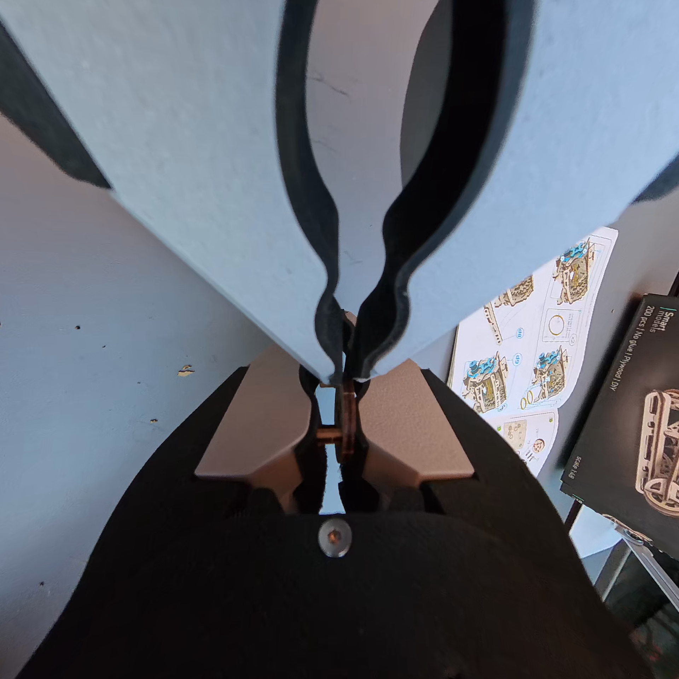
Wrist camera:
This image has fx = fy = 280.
Input: The spot at [620, 248] is how far from the short peg at [329, 434]?
Output: 29.1 cm
Input: I'm trying to tell which is farther from the camera, the spot at [165, 92] or the short peg at [329, 434].
Output: the short peg at [329, 434]
Input: how far the spot at [542, 237] from the spot at [30, 303]
Output: 16.0 cm
